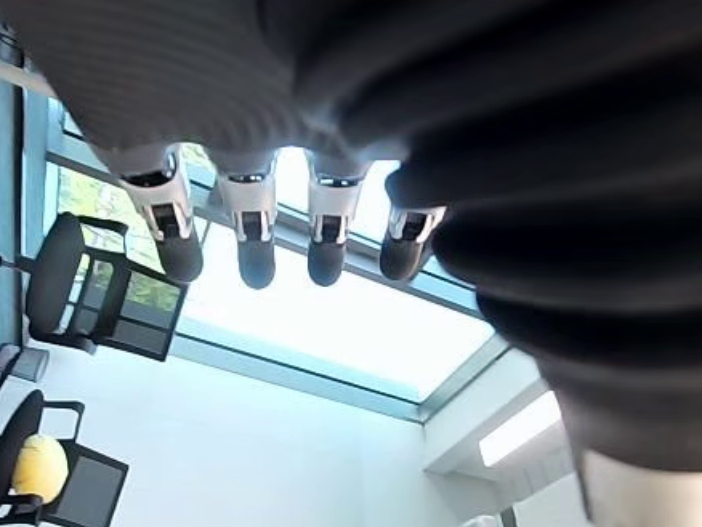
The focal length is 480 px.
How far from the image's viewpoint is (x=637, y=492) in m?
0.090

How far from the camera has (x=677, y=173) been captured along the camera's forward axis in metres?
0.061

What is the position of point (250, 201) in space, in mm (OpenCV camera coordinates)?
(-29, -18, 143)

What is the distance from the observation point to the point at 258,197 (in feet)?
0.468

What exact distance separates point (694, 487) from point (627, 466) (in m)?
0.011

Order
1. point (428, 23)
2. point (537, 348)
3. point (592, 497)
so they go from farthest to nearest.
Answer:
point (592, 497), point (537, 348), point (428, 23)

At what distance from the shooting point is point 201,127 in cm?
8.9

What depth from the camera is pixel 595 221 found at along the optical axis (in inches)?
2.52

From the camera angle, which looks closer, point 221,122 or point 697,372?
point 697,372

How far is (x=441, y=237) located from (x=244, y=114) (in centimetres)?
4.0

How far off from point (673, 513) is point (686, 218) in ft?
0.206

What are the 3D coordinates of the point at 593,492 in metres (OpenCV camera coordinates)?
(0.050, 0.047, 0.099)

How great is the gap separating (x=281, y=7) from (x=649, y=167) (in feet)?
0.169

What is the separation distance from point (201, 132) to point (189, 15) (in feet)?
0.075

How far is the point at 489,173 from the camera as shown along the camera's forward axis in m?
0.065

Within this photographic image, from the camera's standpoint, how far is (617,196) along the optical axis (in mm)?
63

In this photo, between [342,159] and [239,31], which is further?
[342,159]

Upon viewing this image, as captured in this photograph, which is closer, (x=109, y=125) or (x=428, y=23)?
(x=428, y=23)

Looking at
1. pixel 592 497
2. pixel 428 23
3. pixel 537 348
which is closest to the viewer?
pixel 428 23

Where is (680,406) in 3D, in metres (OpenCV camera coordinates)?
(0.048, 0.021, 0.071)

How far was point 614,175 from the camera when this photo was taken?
0.202 feet

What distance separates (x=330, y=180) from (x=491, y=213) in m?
0.071

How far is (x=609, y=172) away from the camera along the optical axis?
61 millimetres
